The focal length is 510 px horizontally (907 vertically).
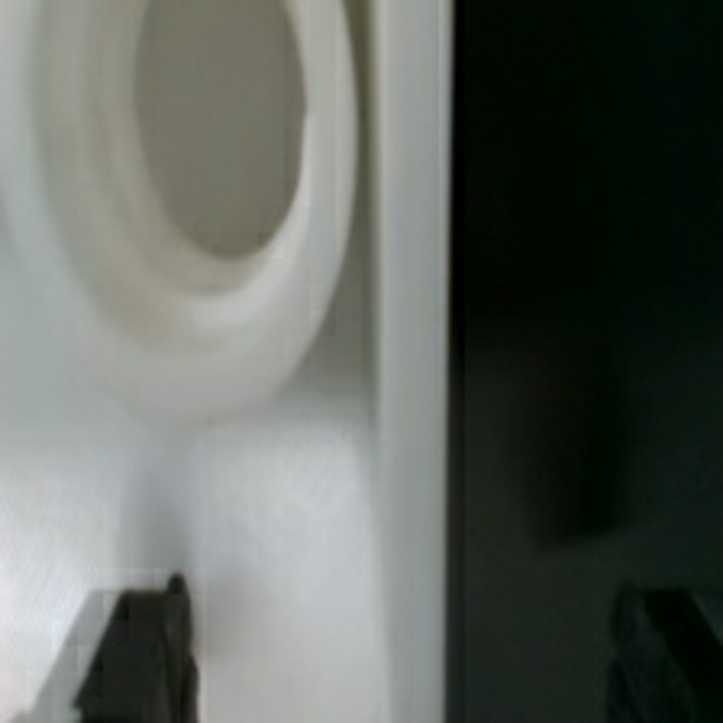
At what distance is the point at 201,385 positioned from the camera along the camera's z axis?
3.04 inches

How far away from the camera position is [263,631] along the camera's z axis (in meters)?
0.095

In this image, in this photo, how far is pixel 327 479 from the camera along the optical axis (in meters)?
0.090

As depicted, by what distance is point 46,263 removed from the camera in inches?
2.85

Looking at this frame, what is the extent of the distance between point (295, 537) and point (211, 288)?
1.16 inches

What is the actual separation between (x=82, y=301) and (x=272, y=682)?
51mm

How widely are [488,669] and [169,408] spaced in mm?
68

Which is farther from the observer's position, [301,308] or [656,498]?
[656,498]

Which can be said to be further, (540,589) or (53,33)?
(540,589)

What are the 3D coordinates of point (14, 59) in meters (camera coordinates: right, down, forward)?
(-0.047, -0.022, 0.068)

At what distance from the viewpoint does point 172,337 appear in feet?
0.252

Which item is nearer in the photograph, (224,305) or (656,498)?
(224,305)

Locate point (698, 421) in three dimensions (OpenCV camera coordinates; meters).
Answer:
(0.062, 0.007, 0.096)

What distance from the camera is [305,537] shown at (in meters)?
0.092

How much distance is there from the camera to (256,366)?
0.255 ft

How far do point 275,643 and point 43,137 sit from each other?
0.060m

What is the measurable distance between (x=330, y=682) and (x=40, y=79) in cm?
7.3

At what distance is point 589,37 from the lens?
0.082m

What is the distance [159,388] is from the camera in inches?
3.02

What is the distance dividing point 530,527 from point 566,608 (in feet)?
0.044

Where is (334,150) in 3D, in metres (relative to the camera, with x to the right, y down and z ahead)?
(-0.005, -0.016, 0.073)
